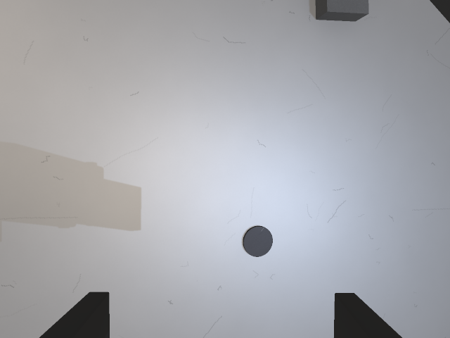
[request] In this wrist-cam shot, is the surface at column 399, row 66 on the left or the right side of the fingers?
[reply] right
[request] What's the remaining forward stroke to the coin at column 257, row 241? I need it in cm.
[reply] 13.4 cm
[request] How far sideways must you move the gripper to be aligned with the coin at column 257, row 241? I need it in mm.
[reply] 25 mm right
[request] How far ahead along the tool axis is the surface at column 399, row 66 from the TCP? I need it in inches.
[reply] 6.4 in
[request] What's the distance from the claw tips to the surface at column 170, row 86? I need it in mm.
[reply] 161 mm
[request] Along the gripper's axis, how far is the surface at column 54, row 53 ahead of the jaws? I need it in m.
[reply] 0.103 m
